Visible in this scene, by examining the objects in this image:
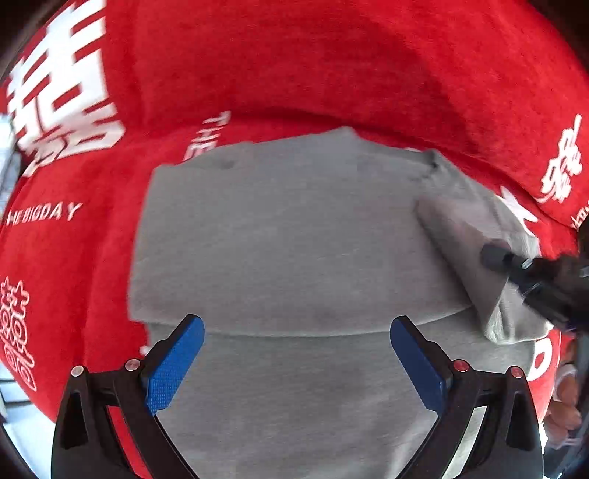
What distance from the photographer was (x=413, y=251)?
0.175 metres

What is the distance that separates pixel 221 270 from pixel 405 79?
23.0 centimetres

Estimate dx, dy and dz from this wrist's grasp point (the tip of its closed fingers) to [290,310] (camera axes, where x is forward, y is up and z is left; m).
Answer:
(0.021, -0.005, 0.004)

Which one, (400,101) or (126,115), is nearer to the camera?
(400,101)

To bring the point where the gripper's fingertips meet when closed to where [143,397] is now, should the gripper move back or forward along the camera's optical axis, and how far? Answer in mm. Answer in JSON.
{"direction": "back", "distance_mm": 81}

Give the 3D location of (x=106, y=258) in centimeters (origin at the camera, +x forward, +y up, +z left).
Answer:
(17.8, -0.8, 20.0)

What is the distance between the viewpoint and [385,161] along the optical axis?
21.2cm

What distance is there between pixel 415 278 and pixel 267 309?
118 mm

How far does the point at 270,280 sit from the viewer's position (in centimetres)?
15.7

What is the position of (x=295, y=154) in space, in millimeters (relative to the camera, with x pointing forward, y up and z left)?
(195, 87, 1)

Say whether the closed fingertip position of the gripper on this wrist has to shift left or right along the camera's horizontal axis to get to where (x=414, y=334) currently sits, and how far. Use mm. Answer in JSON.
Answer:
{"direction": "right", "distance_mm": 51}

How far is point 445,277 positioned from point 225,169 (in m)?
0.218

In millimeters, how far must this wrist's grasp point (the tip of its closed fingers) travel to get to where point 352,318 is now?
47

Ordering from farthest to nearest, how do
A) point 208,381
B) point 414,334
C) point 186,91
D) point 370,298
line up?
point 186,91 → point 370,298 → point 208,381 → point 414,334

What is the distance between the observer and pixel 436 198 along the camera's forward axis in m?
0.196

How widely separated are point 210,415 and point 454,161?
0.366 metres

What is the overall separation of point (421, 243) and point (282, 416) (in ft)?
0.580

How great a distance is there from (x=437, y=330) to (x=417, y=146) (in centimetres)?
21.2

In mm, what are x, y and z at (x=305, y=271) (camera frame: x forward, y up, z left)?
(162, -14, -7)

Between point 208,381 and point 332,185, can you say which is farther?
point 332,185

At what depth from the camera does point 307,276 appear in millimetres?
160

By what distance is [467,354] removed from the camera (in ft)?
0.468

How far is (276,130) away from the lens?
228mm

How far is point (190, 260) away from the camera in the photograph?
0.158m

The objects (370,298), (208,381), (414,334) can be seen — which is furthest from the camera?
(370,298)

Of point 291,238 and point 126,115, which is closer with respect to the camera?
point 291,238

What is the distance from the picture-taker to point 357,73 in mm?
156
